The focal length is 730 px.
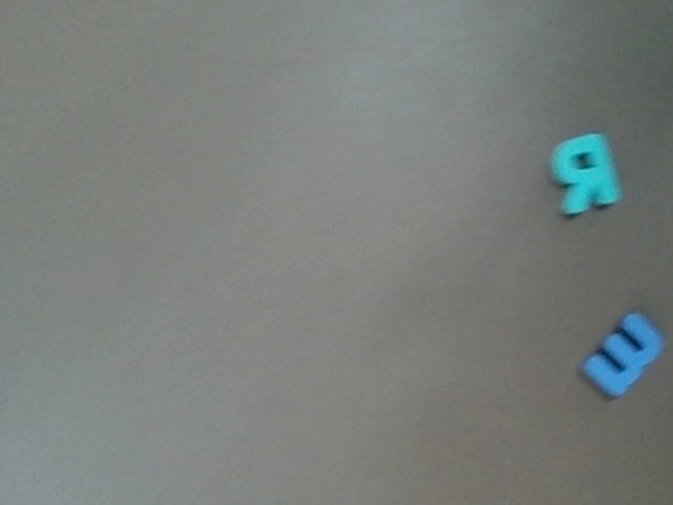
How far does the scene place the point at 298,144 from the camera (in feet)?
1.150

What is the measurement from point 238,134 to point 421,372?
5.51 inches

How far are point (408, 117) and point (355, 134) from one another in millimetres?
26

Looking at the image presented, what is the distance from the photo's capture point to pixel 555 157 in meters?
0.347

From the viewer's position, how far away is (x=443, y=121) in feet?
1.149

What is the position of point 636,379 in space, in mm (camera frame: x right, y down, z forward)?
(147, 62, 342)

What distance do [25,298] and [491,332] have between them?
8.51 inches

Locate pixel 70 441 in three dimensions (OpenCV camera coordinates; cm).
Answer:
(-12.2, 8.8, 34.3)

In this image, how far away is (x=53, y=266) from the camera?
0.349m

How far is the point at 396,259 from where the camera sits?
0.347 m

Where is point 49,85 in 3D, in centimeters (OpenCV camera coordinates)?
(-12.9, -7.5, 35.4)

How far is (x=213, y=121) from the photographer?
352 mm

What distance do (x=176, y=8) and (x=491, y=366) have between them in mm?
222

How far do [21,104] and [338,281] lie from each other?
6.45 inches

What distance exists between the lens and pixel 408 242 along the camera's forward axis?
34.7cm

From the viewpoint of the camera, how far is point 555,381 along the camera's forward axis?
13.47 inches

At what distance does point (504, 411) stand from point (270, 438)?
11.2 cm

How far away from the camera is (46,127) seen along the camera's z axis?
1.156 feet
